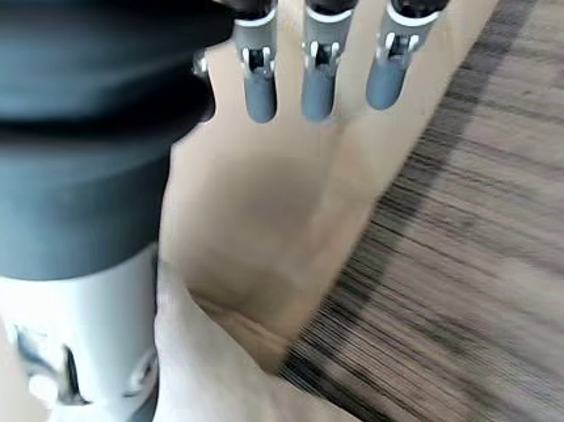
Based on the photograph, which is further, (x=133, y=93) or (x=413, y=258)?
(x=413, y=258)

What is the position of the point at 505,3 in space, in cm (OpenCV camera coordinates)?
(33.2, -31.2, 65.0)

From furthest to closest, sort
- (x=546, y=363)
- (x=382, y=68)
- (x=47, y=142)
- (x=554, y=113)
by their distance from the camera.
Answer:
(x=554, y=113) → (x=546, y=363) → (x=382, y=68) → (x=47, y=142)

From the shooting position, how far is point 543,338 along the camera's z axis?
0.465 m

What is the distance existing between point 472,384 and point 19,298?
497 mm

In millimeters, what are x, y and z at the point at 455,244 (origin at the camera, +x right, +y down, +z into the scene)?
(206, 39, 523)

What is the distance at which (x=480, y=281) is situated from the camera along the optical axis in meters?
0.501

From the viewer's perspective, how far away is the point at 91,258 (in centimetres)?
6.0

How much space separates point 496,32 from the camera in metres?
0.633

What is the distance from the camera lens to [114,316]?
0.222ft

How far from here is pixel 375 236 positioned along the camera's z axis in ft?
1.807

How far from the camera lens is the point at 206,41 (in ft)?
0.193

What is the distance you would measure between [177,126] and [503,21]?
719 millimetres

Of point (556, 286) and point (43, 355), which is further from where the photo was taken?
point (556, 286)

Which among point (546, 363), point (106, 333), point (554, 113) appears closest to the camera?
point (106, 333)

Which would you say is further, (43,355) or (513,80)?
(513,80)

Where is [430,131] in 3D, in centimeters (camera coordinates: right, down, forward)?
(20.2, -11.0, 59.1)

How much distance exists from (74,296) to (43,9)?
41mm

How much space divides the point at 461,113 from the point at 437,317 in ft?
0.921

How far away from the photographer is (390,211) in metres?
0.560

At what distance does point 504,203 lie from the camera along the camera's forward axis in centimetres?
52.9

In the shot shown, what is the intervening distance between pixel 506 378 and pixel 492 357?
0.022 m

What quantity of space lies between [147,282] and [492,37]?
69.9cm
